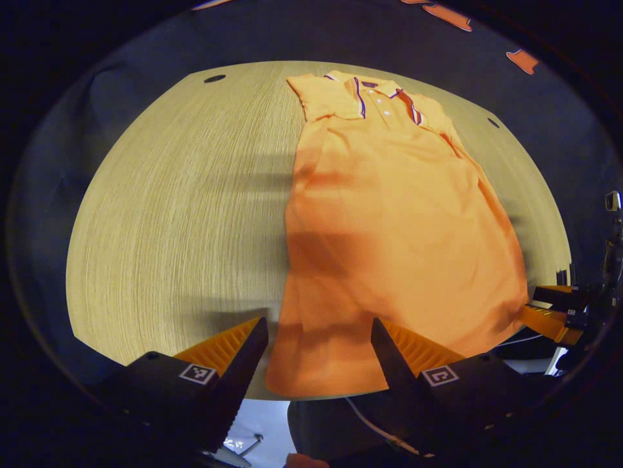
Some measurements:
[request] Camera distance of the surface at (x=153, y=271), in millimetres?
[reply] 168 millimetres
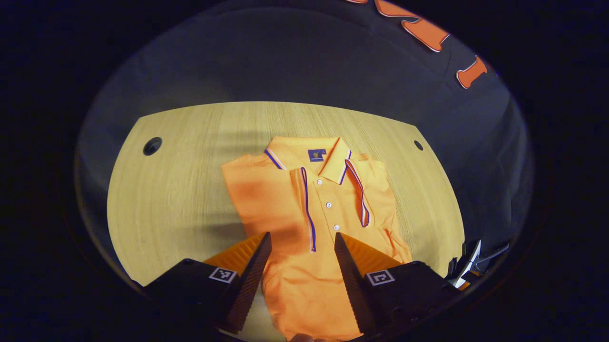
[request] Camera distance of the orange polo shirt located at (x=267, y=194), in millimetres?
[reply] 226 millimetres
